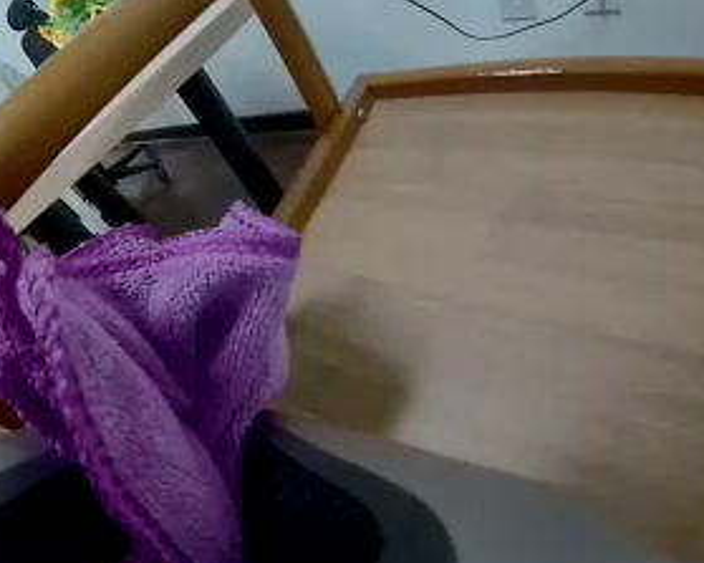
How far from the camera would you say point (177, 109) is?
Point (177, 109) is at a depth of 174.9 cm.
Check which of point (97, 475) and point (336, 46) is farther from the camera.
Of point (97, 475) and point (336, 46), the one with the larger depth is point (336, 46).
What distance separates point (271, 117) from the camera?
The distance from the camera to point (271, 117) is 147.5 cm.
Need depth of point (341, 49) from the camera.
Point (341, 49) is at a depth of 108.3 cm.
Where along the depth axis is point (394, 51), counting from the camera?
The z-distance from the camera to point (394, 51) is 103.2 cm.
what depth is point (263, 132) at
Point (263, 132) sits 155.9 cm from the camera.
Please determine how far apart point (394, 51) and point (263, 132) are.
The straight-line distance between point (394, 51) and point (263, 132) is 74.1 cm.
